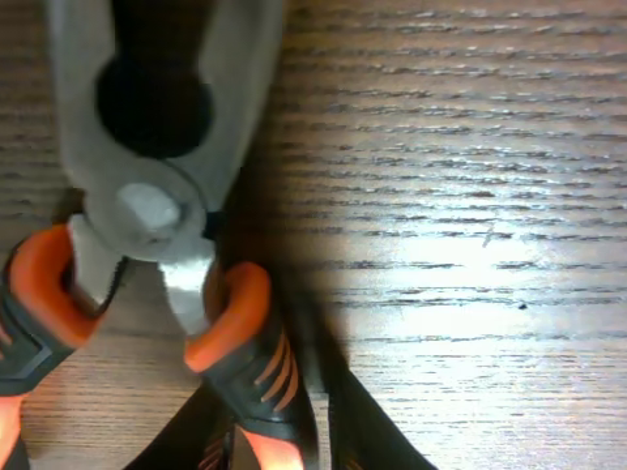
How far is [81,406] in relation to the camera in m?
0.10

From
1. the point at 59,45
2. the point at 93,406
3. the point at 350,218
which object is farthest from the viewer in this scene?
the point at 93,406

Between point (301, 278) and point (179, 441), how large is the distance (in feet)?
0.11

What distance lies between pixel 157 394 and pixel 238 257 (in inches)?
1.80

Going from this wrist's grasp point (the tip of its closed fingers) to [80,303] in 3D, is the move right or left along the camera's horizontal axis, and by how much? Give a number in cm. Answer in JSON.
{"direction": "left", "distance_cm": 2.9}

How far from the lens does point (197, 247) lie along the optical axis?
0.202ft

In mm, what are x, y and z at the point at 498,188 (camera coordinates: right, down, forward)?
(30, -8, 72)

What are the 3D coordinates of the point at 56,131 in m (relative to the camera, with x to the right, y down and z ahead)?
(-0.039, -0.016, 0.062)

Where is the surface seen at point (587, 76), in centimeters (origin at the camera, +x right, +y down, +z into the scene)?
(3.8, -2.2, 6.3)

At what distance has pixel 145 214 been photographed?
0.06 meters

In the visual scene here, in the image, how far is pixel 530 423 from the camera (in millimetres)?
109

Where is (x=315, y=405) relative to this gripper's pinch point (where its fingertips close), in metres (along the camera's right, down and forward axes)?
(0.008, 0.006, 0.007)

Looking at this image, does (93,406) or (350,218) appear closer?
(350,218)

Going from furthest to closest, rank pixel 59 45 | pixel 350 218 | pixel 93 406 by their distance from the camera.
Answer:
pixel 93 406 > pixel 350 218 > pixel 59 45

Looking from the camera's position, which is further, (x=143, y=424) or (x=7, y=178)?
(x=143, y=424)

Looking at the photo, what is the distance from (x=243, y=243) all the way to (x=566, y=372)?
3.08 inches

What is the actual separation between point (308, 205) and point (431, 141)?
2.2 centimetres

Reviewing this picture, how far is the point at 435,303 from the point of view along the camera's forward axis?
0.09m

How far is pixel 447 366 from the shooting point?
9.6 cm

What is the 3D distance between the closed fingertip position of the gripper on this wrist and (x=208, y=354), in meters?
0.03

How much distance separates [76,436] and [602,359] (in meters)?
0.13

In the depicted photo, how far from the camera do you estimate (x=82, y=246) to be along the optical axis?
6.2 cm

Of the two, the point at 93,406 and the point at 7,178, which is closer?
the point at 7,178

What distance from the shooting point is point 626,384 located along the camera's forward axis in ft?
0.34

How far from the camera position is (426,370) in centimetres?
9.6

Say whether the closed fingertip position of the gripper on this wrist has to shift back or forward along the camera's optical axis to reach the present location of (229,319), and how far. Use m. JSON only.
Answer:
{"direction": "back", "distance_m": 0.027}

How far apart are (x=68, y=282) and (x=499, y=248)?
0.242ft
